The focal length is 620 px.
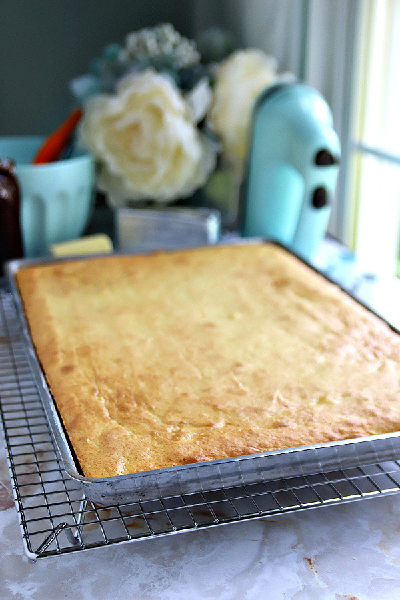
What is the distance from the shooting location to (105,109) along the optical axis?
1.21 meters

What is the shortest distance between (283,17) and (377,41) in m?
0.24

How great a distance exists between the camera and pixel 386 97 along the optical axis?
1.35 metres

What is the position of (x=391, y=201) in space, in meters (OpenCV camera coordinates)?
(0.45, -0.23, 1.45)

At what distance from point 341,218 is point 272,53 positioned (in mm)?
433

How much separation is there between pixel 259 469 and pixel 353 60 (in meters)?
1.06

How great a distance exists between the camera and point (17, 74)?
1443mm

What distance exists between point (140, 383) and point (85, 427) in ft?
0.36

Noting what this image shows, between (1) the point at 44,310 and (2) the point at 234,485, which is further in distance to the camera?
(1) the point at 44,310

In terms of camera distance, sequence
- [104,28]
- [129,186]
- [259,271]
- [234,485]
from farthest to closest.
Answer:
1. [104,28]
2. [129,186]
3. [259,271]
4. [234,485]

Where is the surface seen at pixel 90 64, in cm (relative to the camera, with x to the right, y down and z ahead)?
(-26, -56, 148)

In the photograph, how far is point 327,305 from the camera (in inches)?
35.0

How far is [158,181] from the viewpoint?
1231 millimetres

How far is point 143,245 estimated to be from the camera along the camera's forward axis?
3.97 ft

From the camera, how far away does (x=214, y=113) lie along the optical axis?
1281 millimetres

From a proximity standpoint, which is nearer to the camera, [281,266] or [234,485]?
[234,485]

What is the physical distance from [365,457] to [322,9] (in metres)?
1.09

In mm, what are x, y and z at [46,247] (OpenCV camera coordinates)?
(-297, -102, 1193)

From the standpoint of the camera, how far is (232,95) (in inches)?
49.5

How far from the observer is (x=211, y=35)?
1510mm

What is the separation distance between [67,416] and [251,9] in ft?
4.10

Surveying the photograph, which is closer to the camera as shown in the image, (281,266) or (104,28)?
(281,266)

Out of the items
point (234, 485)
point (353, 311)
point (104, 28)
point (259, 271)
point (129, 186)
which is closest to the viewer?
point (234, 485)
